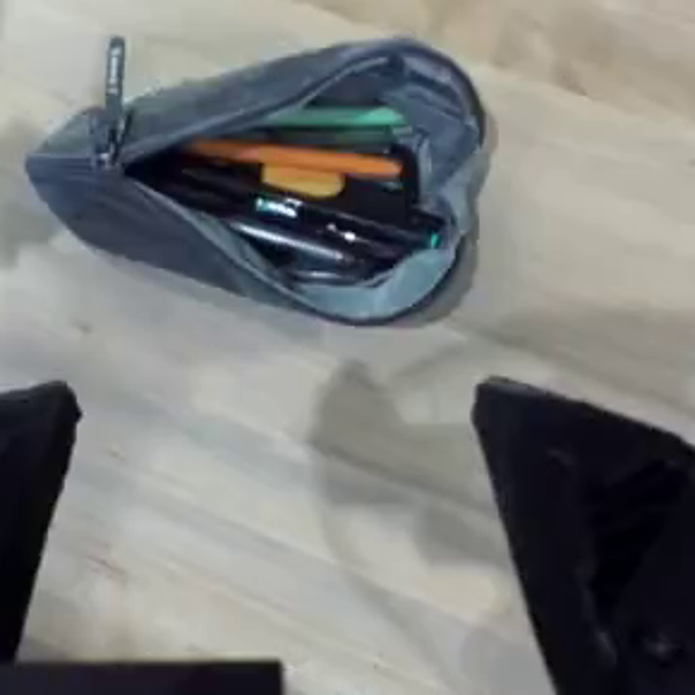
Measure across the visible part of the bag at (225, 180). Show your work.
Actual size ≈ 22.2 cm
Opposite edges: (32, 180), (480, 180)
Size in the image = 480 - 32 = 448 px
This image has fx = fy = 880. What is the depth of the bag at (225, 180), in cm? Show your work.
Depth = focal length · actual size / size in the image = 880 · 22.2 / 448 = 43.6 cm
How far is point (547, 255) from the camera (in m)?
0.458
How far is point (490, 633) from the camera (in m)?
0.468
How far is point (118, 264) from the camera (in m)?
0.501
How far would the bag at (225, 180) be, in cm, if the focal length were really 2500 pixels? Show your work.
Depth = focal length · actual size / size in the image = 2500 · 22.2 / 448 = 123.9 cm
